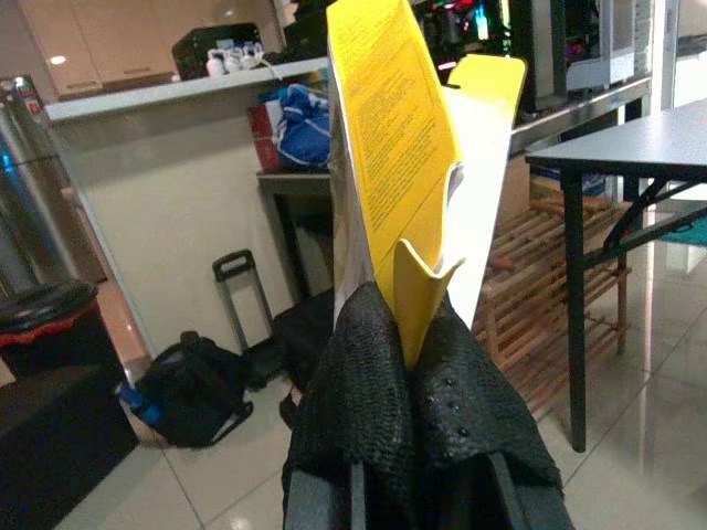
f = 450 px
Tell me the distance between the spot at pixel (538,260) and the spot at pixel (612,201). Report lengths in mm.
About 329 mm.
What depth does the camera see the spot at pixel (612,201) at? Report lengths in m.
About 1.099 m.
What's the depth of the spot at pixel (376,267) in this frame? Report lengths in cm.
About 9.0 cm.
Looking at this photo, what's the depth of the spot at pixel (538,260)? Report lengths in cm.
About 94.3 cm.
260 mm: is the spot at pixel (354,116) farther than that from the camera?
No.
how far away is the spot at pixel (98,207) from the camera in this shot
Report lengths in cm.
About 126.0 cm.
